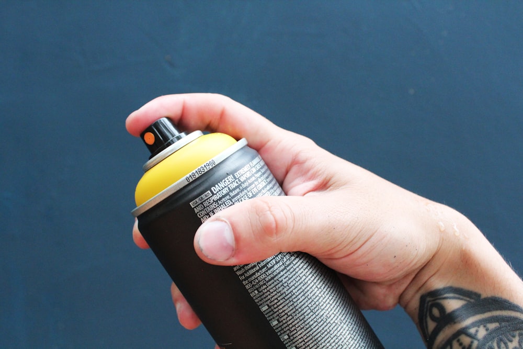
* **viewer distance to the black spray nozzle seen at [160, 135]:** 12 inches
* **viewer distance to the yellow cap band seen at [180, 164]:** 11 inches
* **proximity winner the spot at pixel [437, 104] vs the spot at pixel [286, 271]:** The spot at pixel [286, 271]
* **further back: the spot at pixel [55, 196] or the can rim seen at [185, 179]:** The spot at pixel [55, 196]
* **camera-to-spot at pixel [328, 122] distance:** 17 inches
